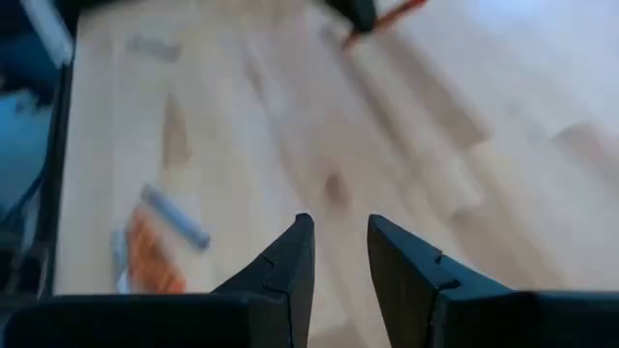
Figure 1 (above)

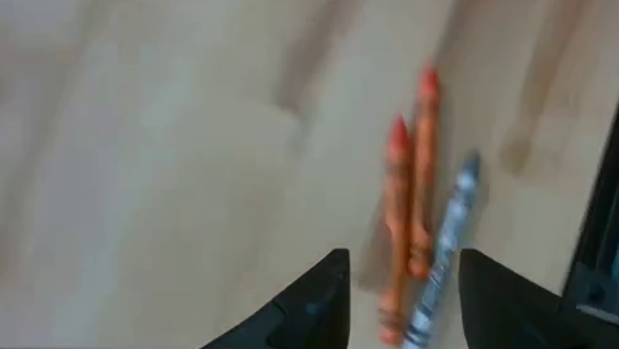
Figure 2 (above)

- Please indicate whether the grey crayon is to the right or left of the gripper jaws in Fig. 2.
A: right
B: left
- A
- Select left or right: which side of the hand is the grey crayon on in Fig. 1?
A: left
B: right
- A
